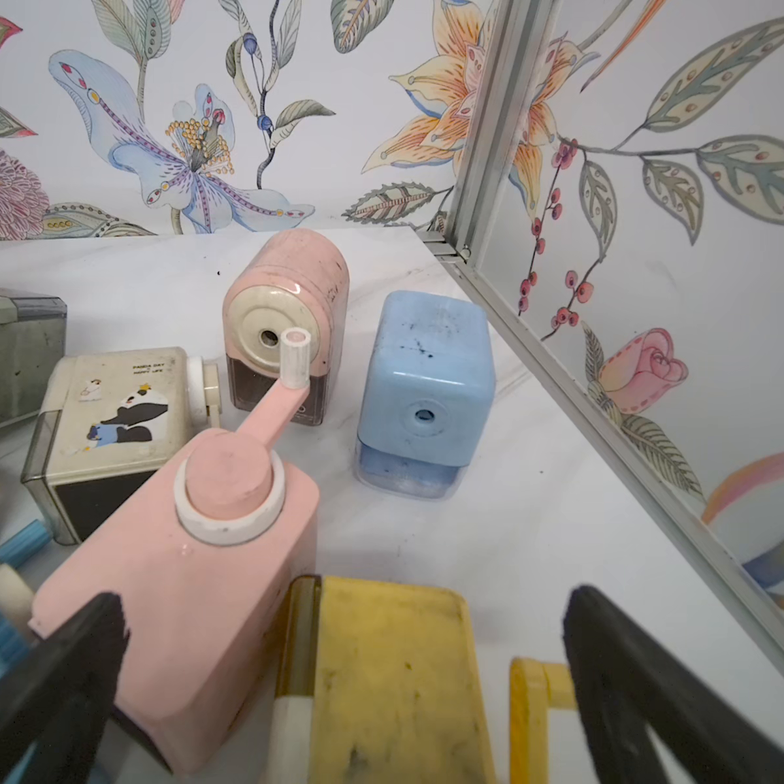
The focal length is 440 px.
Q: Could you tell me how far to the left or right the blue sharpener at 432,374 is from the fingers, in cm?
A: It's 3.6 cm to the right.
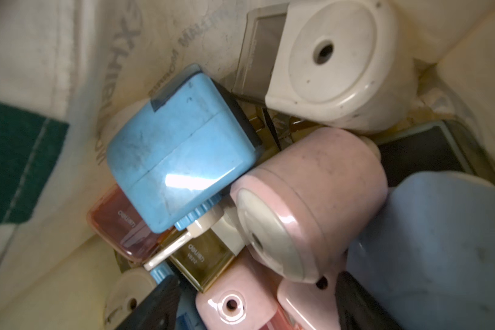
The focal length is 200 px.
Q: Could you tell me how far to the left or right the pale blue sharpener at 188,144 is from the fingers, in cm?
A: It's 3.5 cm to the left.
